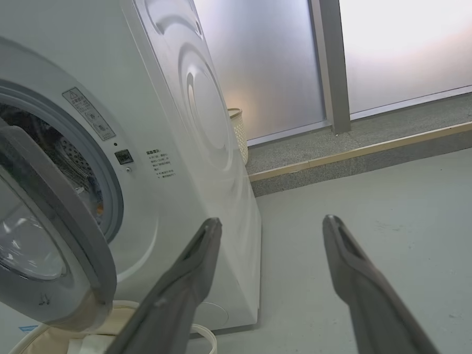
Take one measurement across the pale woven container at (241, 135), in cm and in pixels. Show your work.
Real size ≈ 22.3 cm
Edges: (234, 108), (247, 154)
Apparent size = sqrt((247 - 234)^2 + (154 - 108)^2) = 48 px
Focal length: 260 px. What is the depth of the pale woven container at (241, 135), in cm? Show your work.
Depth = focal length * real size / apparent size = 260 * 22.3 / 48 = 120.8 cm
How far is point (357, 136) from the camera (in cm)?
129.0
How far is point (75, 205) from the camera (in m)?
0.29
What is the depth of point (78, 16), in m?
0.33
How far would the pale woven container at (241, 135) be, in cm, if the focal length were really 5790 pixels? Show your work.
Depth = focal length * real size / apparent size = 5790 * 22.3 / 48 = 2689.9 cm
